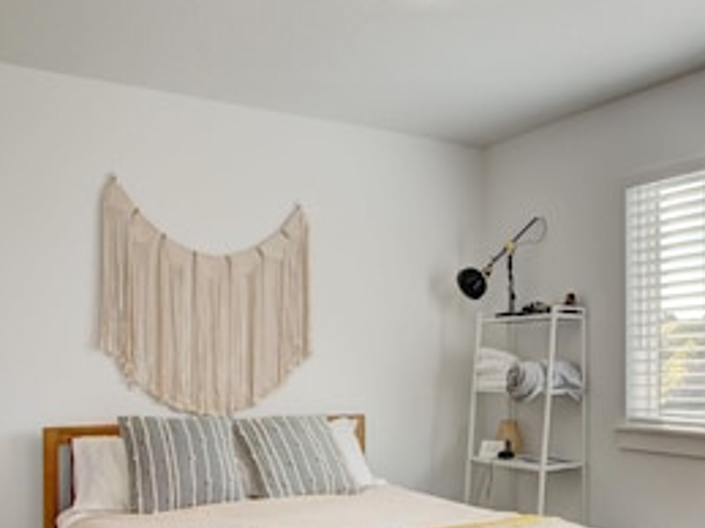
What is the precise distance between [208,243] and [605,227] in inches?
77.2

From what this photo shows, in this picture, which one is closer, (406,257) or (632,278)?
(632,278)

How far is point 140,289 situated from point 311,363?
0.95 m

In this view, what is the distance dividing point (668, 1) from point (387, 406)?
96.8 inches

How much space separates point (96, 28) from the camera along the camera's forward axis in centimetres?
329

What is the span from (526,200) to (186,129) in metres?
1.85

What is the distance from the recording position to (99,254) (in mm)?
3780

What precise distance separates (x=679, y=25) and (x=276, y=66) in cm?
164

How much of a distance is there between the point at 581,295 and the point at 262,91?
187 centimetres

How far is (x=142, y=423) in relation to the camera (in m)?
3.43

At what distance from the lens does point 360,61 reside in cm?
356

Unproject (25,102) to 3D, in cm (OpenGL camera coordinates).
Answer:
(-139, 67, -370)

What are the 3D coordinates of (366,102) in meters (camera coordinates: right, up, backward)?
(0.08, 0.77, -4.11)

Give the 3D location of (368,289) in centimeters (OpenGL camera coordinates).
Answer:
(10, -16, -445)

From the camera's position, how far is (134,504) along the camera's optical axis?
3.21 metres

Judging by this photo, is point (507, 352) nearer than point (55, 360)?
No

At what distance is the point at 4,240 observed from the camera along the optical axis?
11.8 ft

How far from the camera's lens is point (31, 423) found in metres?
3.56

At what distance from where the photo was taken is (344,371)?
432 cm

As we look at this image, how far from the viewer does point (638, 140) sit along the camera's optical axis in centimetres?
385
